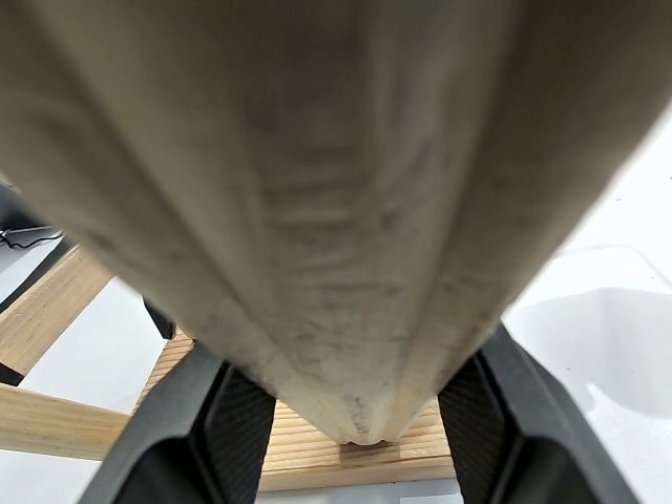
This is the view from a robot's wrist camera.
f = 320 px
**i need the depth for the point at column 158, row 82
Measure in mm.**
Approximately 31 millimeters.

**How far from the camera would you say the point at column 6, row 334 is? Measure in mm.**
Approximately 124 millimeters.

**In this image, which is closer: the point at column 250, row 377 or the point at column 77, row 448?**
The point at column 250, row 377.

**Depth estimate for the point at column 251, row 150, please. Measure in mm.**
Approximately 35 millimeters.

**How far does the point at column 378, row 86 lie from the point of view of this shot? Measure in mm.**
Approximately 31 millimeters.

